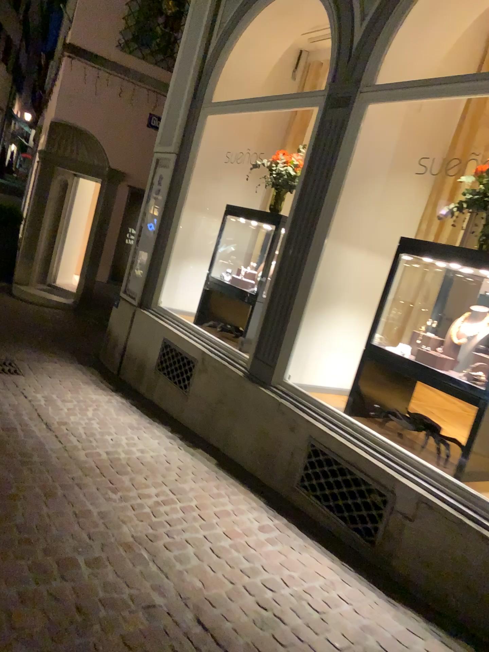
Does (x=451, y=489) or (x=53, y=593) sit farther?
(x=451, y=489)

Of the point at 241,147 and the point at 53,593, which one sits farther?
the point at 241,147

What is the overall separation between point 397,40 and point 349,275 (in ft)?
5.03

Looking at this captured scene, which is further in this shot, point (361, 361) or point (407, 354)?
point (361, 361)

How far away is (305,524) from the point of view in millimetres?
3084

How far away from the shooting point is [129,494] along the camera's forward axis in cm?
301

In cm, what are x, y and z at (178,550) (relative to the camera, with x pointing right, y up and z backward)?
(-31, -109, -254)

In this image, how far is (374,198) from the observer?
3775 millimetres

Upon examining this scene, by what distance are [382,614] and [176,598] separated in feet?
2.98

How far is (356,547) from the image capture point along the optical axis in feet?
9.34

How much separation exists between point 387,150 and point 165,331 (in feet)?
8.02

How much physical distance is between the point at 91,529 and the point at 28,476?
2.07 ft

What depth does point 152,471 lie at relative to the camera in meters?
3.40

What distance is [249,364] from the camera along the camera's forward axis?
4.05 metres

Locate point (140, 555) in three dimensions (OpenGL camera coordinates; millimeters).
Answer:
(-466, -1062, -2432)

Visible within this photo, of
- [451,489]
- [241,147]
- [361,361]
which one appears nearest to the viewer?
[451,489]

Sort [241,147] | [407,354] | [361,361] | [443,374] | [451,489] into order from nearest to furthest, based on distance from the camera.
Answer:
[451,489]
[443,374]
[407,354]
[361,361]
[241,147]

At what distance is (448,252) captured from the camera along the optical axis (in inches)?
125

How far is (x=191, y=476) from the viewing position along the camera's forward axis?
3.45 meters

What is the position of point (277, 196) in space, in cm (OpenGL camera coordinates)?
(30, 110, -483)

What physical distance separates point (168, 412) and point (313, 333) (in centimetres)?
151

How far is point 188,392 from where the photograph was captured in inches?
178

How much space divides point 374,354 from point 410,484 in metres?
0.97
